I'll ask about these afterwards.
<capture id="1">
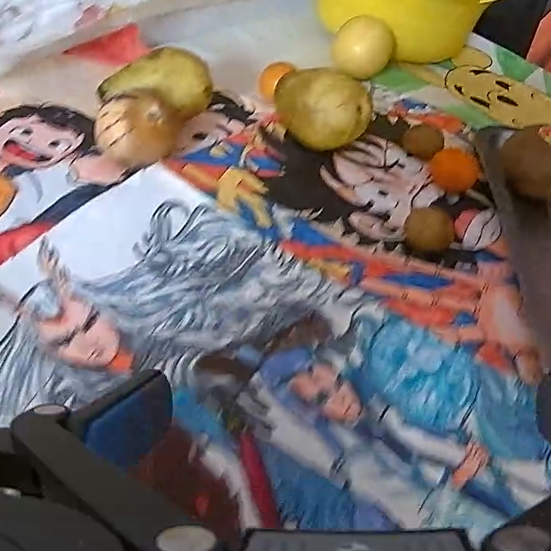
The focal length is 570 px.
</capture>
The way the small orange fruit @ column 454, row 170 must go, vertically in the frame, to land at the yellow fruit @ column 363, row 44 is up.
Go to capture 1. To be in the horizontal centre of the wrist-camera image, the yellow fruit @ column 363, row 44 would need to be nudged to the left.
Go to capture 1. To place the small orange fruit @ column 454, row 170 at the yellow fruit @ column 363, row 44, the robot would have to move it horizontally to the left in the image.
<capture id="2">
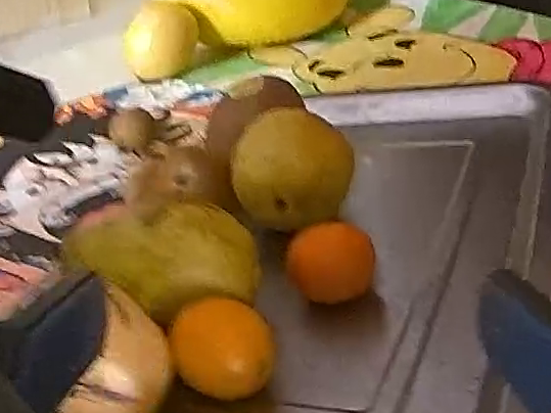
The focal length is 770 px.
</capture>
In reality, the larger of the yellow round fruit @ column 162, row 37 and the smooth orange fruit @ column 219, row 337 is the yellow round fruit.
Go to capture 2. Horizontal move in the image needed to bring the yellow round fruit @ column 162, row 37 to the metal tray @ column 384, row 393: right.
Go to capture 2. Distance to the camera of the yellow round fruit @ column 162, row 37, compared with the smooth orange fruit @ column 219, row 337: farther.
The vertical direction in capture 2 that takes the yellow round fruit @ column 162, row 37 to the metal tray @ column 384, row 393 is down.
